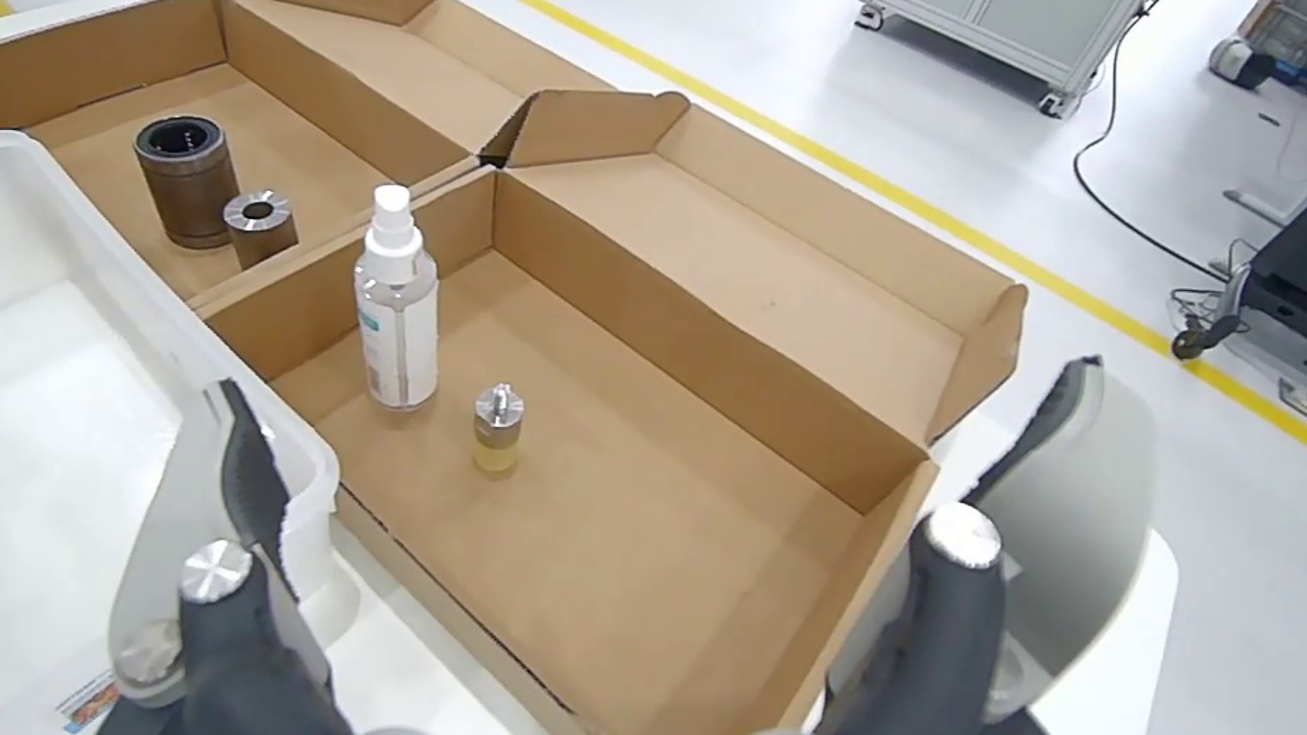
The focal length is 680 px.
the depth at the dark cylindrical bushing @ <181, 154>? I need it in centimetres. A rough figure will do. 40
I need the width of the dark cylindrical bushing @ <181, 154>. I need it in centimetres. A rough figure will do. 5
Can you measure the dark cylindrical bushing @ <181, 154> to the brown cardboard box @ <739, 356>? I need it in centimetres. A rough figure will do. 36
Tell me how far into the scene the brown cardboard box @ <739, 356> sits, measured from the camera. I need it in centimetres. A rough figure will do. 40
